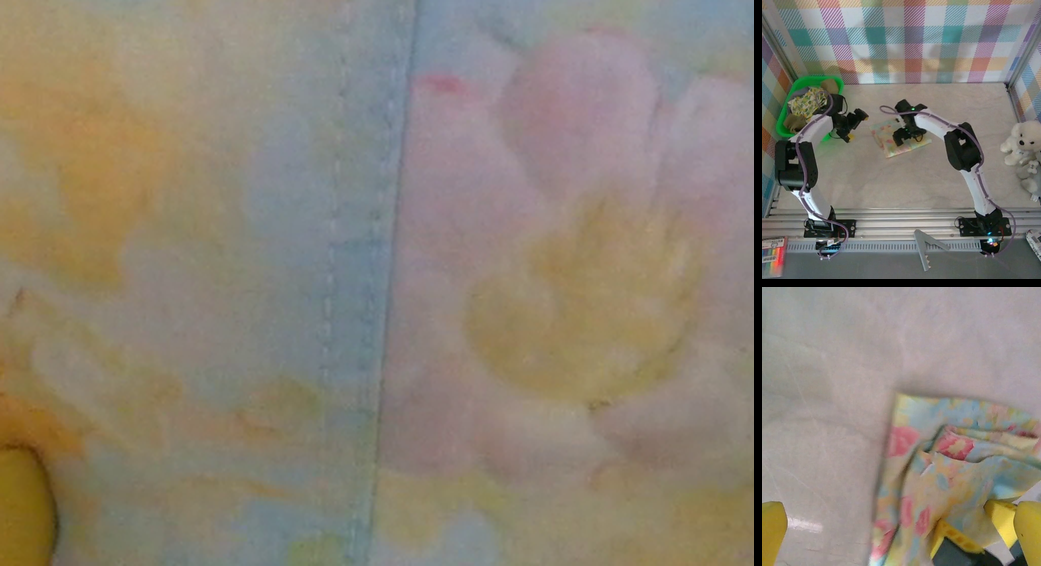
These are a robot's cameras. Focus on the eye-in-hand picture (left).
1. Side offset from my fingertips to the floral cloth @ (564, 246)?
The side-to-side move that centers the gripper on the floral cloth @ (564, 246) is 1.2 centimetres to the right.
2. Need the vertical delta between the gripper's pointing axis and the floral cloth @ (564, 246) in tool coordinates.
The gripper-frame vertical offset from the gripper line to the floral cloth @ (564, 246) comes out to 2.9 centimetres up.
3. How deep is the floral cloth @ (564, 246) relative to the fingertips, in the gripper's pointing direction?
The fingertips would come level with the floral cloth @ (564, 246) after a forward move of 0.5 centimetres.
